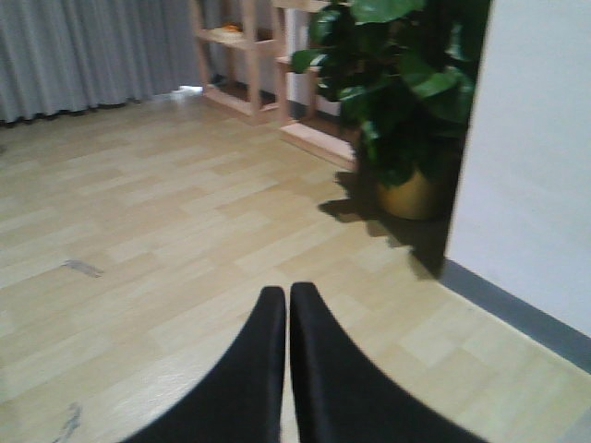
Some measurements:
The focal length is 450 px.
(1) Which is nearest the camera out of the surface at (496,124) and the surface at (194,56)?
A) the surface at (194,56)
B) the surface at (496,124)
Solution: B
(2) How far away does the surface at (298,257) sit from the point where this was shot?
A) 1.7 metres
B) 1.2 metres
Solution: A
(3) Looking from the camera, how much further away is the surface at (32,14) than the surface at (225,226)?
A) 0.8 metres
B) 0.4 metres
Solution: A
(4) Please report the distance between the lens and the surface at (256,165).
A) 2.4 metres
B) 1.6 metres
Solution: A
